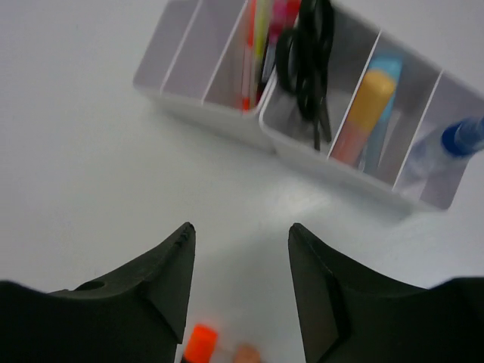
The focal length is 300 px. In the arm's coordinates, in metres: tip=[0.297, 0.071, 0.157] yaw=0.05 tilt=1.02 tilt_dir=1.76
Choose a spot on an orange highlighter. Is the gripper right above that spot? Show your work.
Orange highlighter: at (376, 88)
Going straight down, the gripper lands at: (277, 230)
Offset right in the image ≈ 0.081 m
Offset up in the image ≈ 0.092 m
Image right, in the arm's axes = (cos(yaw), sin(yaw)) = (cos(0.05), sin(0.05)) = (0.999, 0.050)
Image up, in the arm's axes = (-sin(yaw), cos(yaw)) = (-0.050, 0.999)
Move = offset right × image right + offset up × image up = 0.081 × (0.999, 0.050) + 0.092 × (-0.050, 0.999) = (0.076, 0.096) m
New position = tip + move = (0.297, 0.071) + (0.076, 0.096) = (0.373, 0.167) m
Distance to move = √(0.076² + 0.096²) = 0.122 m
Lined up (within 0.02 m)? 0.122 ≥ 0.02, so no
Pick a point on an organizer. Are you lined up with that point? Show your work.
Organizer: at (190, 67)
Going straight down, the gripper lands at: (277, 230)
Offset right in the image ≈ -0.061 m
Offset up in the image ≈ 0.138 m
Image right, in the arm's axes = (cos(yaw), sin(yaw)) = (cos(0.05), sin(0.05)) = (0.999, 0.050)
Image up, in the arm's axes = (-sin(yaw), cos(yaw)) = (-0.050, 0.999)
Move = offset right × image right + offset up × image up = -0.061 × (0.999, 0.050) + 0.138 × (-0.050, 0.999) = (-0.068, 0.135) m
New position = tip + move = (0.297, 0.071) + (-0.068, 0.135) = (0.229, 0.206) m
Distance to move = √((-0.068)² + 0.135²) = 0.151 m
Lined up (within 0.02 m)? 0.151 ≥ 0.02, so no
